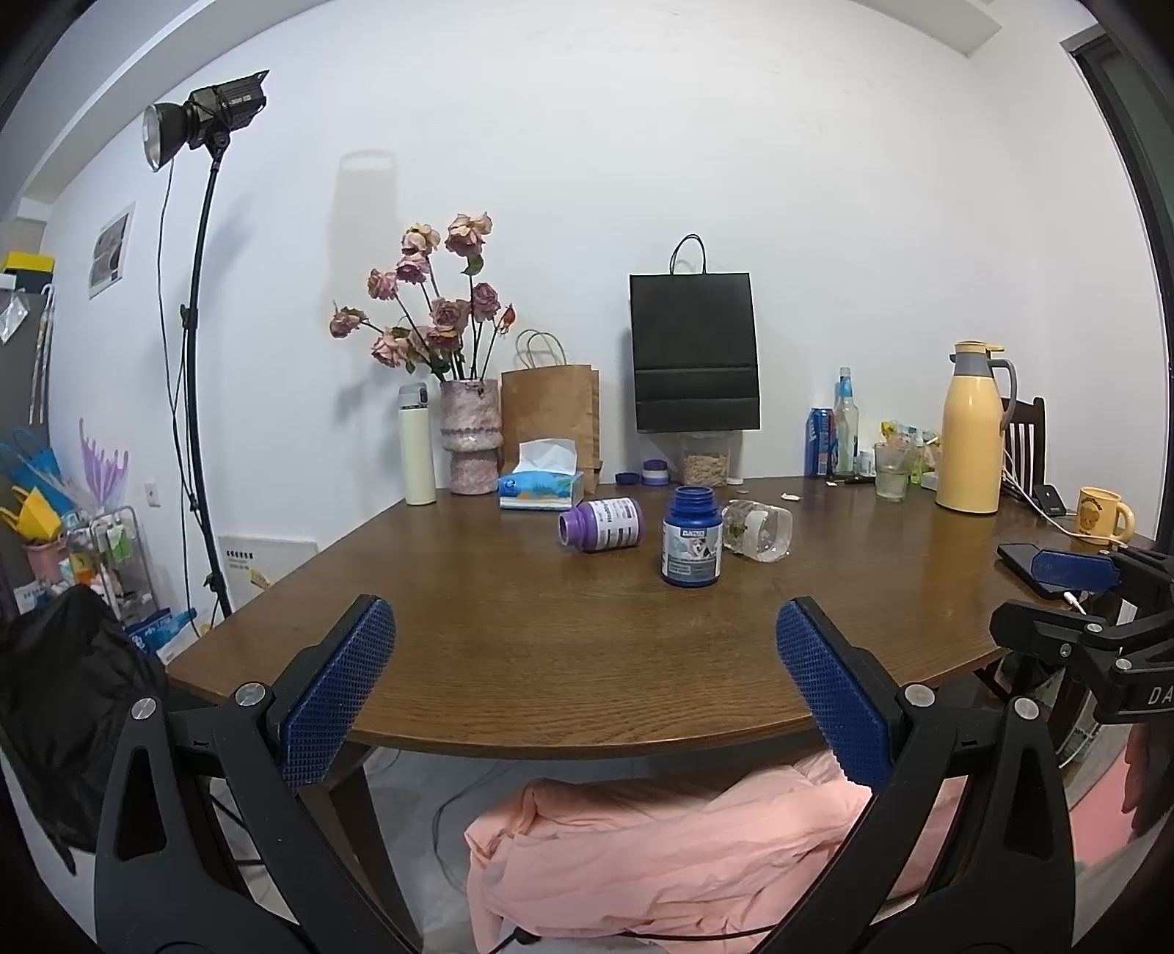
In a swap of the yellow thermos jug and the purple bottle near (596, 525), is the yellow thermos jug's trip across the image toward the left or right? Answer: Left
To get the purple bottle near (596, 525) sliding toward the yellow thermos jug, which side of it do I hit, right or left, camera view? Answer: Left
